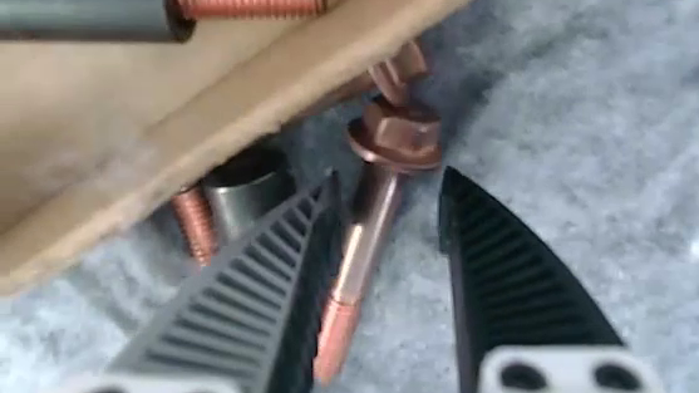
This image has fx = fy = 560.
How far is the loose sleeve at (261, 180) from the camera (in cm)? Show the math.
Actual span ≈ 1.9 cm
Opposite edges: (214, 210), (287, 164)
Apparent span = √((287 − 214)² + (210 − 164)²) = 86 px
Depth = focal length × actual span / apparent span = 560 × 1.9 / 86 = 12.4 cm
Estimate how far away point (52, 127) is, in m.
0.14
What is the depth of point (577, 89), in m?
0.13
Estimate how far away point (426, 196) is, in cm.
14.0
